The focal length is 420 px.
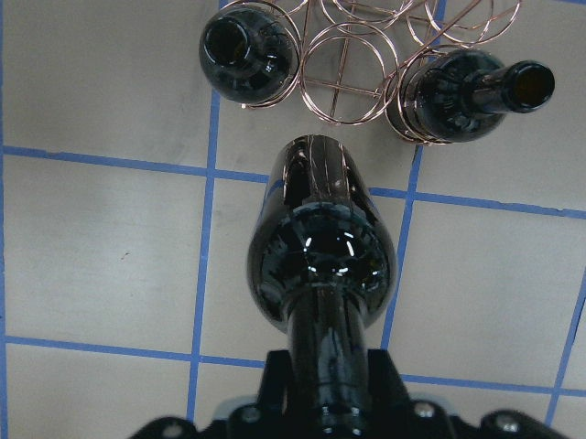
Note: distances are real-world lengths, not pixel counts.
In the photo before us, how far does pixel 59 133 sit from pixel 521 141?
1.746 feet

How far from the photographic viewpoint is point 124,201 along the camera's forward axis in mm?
500

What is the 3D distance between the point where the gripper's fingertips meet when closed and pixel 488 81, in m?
0.21

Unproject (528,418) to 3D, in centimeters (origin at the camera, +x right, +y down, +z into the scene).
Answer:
(5.8, 5.1, 10.6)

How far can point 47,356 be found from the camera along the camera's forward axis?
53.8 cm

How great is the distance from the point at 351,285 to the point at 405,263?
1.192 ft

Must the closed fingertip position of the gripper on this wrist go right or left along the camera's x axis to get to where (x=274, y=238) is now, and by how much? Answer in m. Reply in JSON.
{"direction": "left", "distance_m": 0.022}

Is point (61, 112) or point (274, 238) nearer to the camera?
point (274, 238)

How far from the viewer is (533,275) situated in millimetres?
526

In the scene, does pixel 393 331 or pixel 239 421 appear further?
pixel 393 331

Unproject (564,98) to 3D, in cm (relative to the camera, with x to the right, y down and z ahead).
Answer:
(30.4, -13.6, 48.1)

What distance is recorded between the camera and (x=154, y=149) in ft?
1.60

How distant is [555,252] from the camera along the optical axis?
520mm

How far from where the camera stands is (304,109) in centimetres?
48.1

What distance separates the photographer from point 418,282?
0.53 m

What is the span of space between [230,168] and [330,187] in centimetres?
30.3

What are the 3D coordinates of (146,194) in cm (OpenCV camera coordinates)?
(-17.9, -2.7, 49.8)

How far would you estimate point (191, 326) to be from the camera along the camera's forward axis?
1.747ft

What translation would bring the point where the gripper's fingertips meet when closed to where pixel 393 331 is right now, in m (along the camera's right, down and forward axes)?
(0.110, 0.086, 0.378)

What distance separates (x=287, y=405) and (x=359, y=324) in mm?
46

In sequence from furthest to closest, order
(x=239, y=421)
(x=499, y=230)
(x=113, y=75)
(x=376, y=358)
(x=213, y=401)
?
1. (x=213, y=401)
2. (x=499, y=230)
3. (x=113, y=75)
4. (x=376, y=358)
5. (x=239, y=421)

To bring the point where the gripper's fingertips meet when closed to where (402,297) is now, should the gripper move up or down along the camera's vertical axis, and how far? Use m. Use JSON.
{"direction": "down", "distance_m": 0.041}

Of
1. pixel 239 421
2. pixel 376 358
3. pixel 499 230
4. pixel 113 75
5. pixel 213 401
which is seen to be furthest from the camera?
pixel 213 401

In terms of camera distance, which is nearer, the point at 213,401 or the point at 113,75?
the point at 113,75

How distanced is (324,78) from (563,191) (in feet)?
1.03

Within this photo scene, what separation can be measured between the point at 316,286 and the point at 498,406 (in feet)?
1.71

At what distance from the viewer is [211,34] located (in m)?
0.23
